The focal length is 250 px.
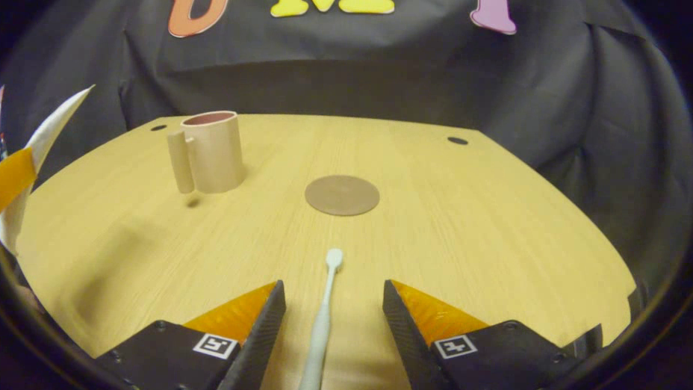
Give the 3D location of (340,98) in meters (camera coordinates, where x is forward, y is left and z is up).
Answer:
(0.630, 0.014, 0.307)

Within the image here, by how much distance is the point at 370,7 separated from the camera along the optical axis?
0.459m

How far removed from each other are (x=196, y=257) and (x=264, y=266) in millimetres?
69

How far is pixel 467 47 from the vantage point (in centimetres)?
48.3

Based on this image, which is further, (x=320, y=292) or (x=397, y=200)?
(x=397, y=200)

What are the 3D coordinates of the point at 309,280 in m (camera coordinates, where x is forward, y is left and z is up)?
(0.183, 0.029, -0.080)

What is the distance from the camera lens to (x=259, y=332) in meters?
0.091

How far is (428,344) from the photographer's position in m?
0.080

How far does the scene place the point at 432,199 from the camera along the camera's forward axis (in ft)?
1.004

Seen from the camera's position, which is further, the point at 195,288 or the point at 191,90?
the point at 191,90

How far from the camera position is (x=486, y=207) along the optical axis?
0.963 feet

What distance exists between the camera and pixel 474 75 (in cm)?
53.4

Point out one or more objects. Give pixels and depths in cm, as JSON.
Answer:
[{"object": "cup", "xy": [212, 151], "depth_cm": 24.2}, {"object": "pale toothbrush", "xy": [320, 329], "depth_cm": 13.8}, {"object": "desktop", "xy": [455, 240], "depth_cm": 23.5}, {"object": "round brown coaster", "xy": [342, 195], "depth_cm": 29.8}]

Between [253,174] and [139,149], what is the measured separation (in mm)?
369

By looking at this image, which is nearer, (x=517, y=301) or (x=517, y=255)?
(x=517, y=301)

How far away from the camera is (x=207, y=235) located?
21.1 centimetres

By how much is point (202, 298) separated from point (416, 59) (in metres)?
0.710

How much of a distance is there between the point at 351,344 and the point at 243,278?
10.4cm
